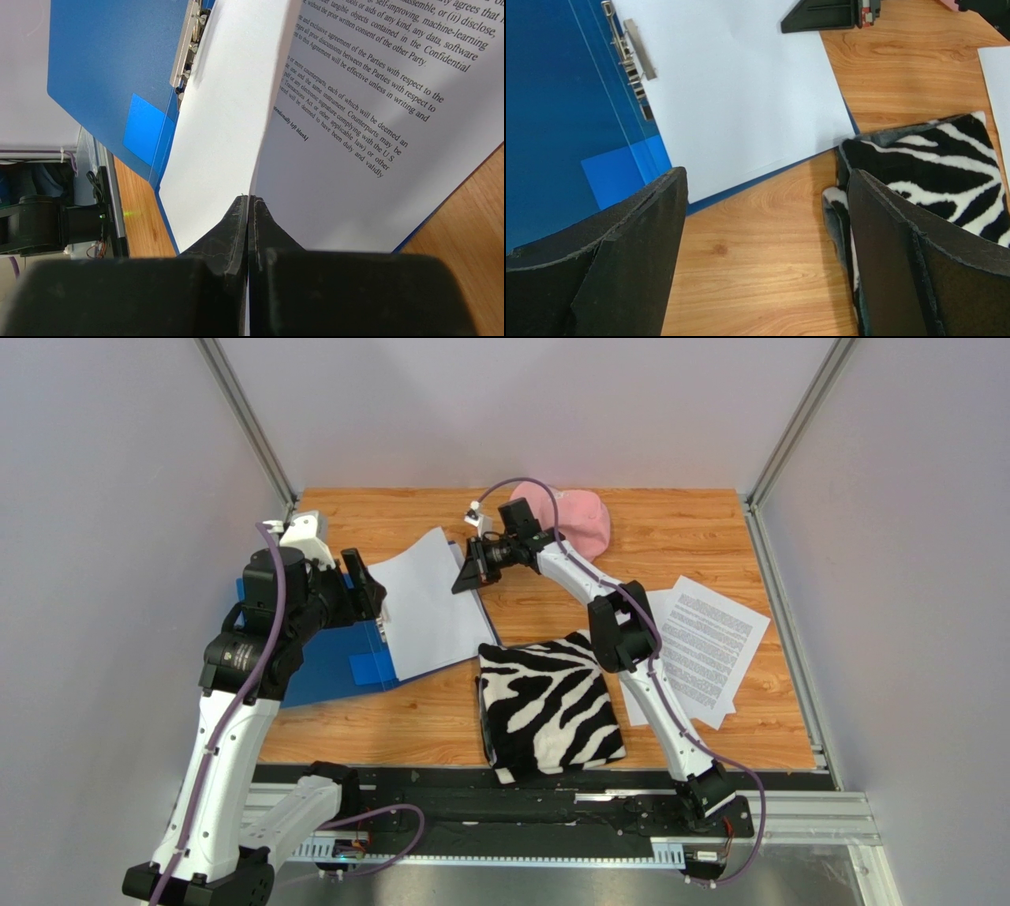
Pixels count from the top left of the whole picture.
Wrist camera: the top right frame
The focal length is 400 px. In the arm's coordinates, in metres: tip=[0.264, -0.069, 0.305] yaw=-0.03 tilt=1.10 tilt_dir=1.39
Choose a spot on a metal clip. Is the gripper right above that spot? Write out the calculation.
Metal clip: pixel (635, 58)
Spot straight below the gripper: (691, 200)
Offset right in the picture ≈ -0.070 m
Offset up in the picture ≈ 0.152 m
Picture right, in the arm's axes = (cos(yaw), sin(yaw)) = (cos(-0.03), sin(-0.03)) = (1.000, -0.030)
Picture up, in the arm's axes = (-sin(yaw), cos(yaw)) = (0.030, 1.000)
Move = offset right × picture right + offset up × picture up = -0.070 × (1.000, -0.030) + 0.152 × (0.030, 1.000) = (-0.065, 0.154) m
Goal = tip + move = (0.264, -0.069) + (-0.065, 0.154) = (0.199, 0.085) m
Distance to move = √((-0.065)² + 0.154²) = 0.167 m
Lined up (within 0.02 m)? 0.167 ≥ 0.02, so no
